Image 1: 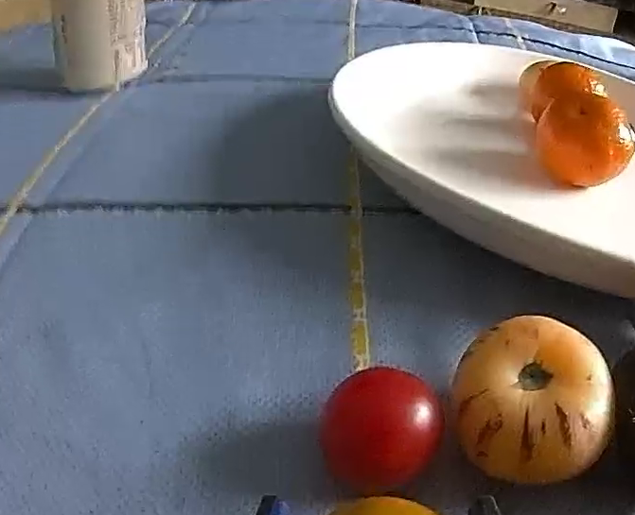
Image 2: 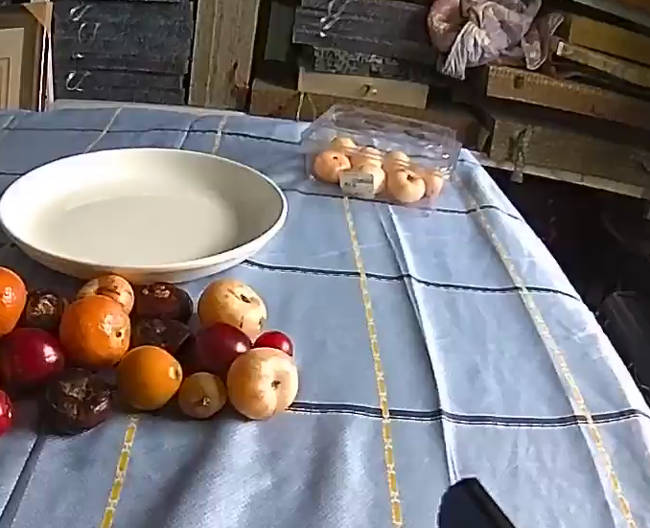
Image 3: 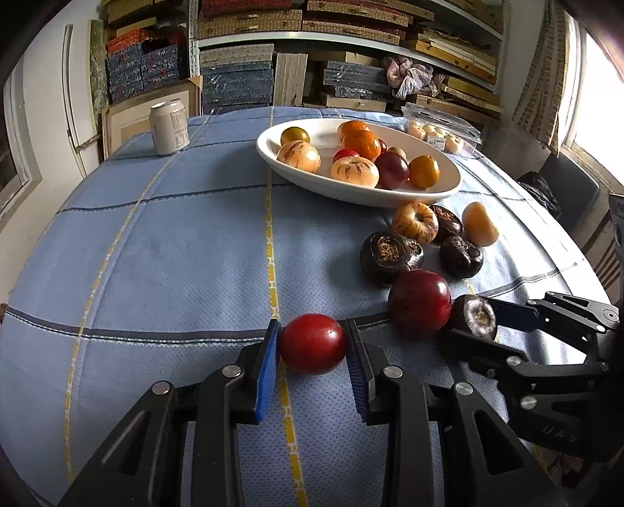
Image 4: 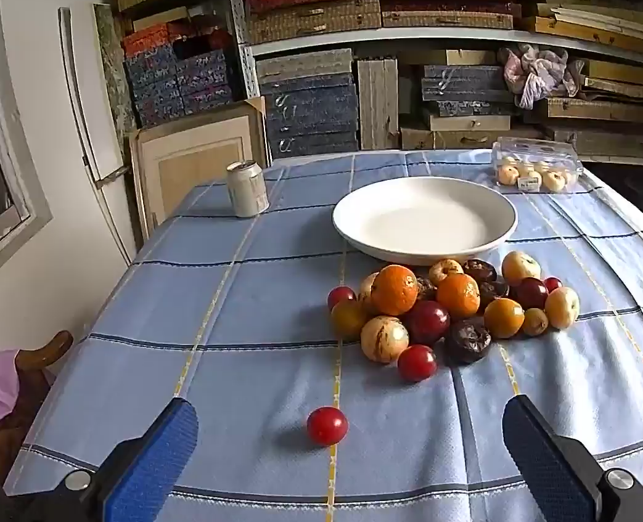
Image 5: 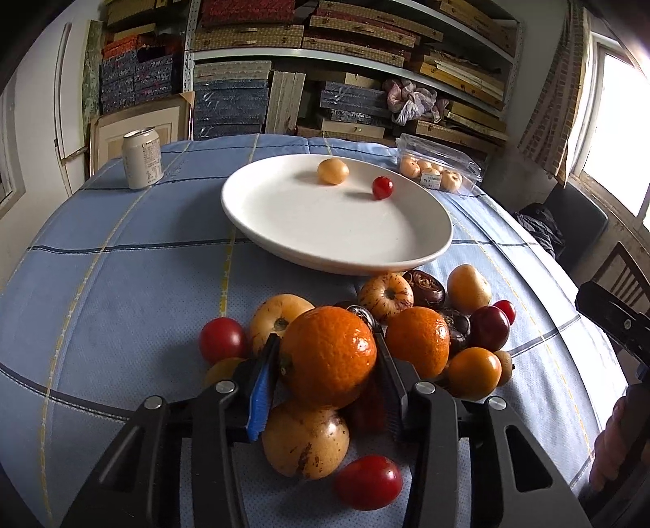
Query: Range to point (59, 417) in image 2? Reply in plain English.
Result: 29.8 cm.
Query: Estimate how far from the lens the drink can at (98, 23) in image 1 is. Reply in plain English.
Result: Estimated at 33.4 cm.
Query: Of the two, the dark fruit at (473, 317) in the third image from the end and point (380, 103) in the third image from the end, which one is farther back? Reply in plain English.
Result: Point (380, 103) in the third image from the end is the more distant one.
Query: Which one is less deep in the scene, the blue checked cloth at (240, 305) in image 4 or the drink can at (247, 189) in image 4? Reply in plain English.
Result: The blue checked cloth.
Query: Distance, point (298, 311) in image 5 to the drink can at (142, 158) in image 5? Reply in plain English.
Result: ~33.4 cm
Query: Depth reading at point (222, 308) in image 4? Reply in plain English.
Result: Maybe 44.3 cm.
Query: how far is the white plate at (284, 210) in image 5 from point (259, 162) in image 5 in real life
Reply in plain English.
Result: Close to 9.3 cm.
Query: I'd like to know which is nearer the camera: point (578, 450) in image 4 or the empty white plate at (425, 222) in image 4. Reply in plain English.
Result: Looks like point (578, 450) in image 4.
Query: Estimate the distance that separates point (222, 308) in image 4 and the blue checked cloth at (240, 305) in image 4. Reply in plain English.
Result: Approximately 2.3 cm.
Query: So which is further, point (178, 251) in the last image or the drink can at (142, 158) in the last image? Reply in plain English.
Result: The drink can at (142, 158) in the last image is more distant.
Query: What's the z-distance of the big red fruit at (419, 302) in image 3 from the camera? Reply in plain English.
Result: Maybe 12.1 cm.
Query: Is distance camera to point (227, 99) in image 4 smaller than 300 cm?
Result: yes
